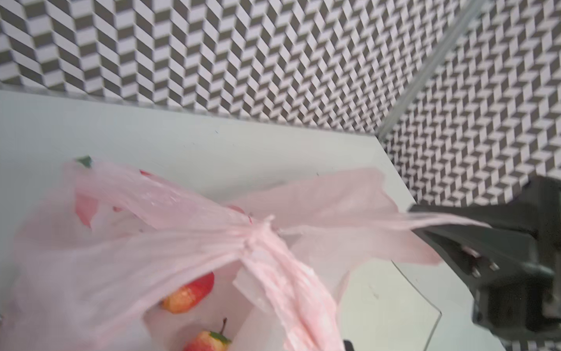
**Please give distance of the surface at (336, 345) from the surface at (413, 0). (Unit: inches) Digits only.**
28.0

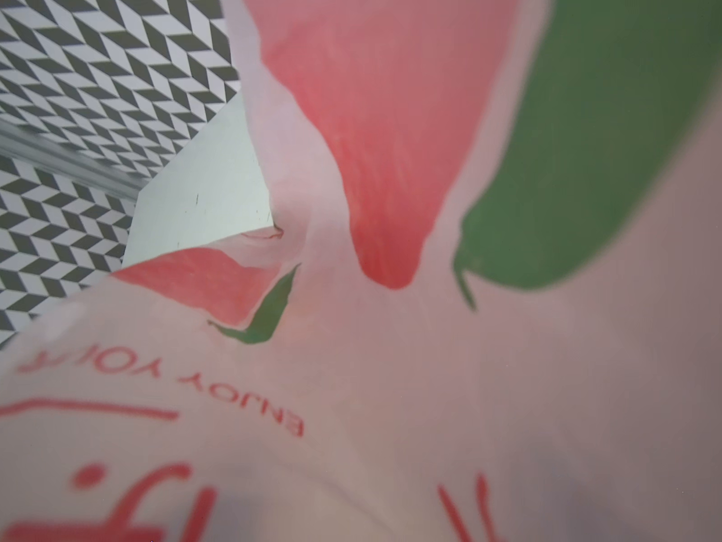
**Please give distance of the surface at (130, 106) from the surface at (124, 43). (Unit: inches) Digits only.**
3.5

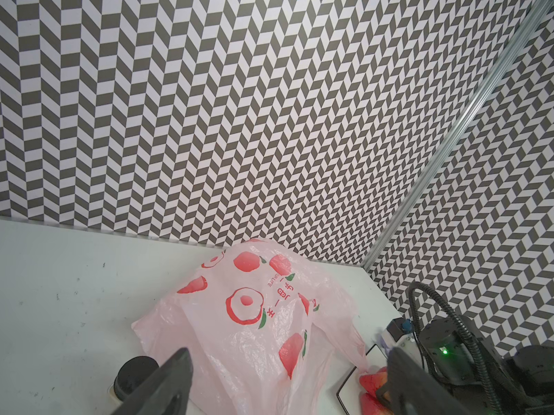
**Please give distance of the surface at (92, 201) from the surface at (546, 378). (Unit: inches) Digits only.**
31.1

